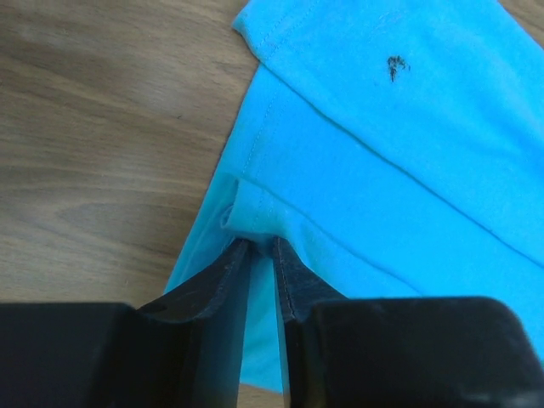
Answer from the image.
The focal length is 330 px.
Is the camera closer to point 437,293 than to point 253,234? Write 1 for yes and 0 for no. 0
What's the distance from my viewpoint to point 139,112 in metres? Just the number. 0.133
How far from the camera would you say the hem at 246,204 is in metres? Just the number. 0.147
How far does the camera sit from point 36,199 in metres? Just the number. 0.130
Are the camera and point 138,230 separated by more than 0.09 meters? Write 1 for yes and 0 for no. 1
Give the depth of point 83,251 relative to the camera. In metres, please. Just the number. 0.138
Distance of point 410,60 from the lens in metres? Just the number. 0.156
Estimate the real-world distance between the hem at 246,204 and point 139,112. In metres, please. Just the number. 0.058
